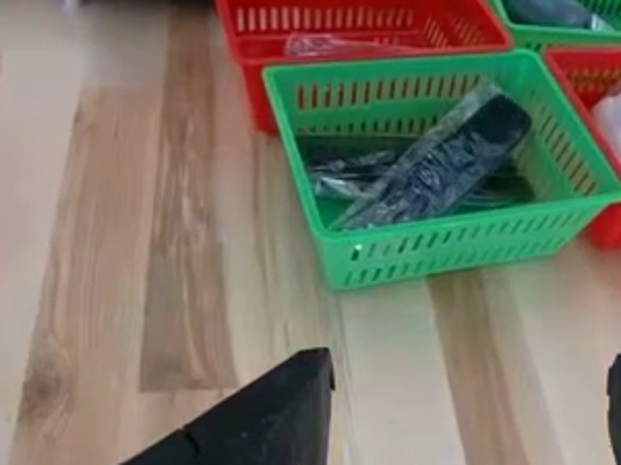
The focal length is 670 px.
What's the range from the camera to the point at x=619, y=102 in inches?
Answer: 14.1 inches, roughly.
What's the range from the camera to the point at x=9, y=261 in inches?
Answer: 12.6 inches, roughly.
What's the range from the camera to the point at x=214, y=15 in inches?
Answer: 17.9 inches, roughly.
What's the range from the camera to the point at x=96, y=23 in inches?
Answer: 17.2 inches, roughly.
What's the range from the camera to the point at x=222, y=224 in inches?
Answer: 13.5 inches, roughly.
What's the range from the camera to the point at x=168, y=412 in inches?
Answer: 11.0 inches, roughly.
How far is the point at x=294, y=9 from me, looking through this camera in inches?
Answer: The camera is 17.2 inches from the point at x=294, y=9.
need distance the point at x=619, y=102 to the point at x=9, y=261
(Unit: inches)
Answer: Around 12.6 inches.
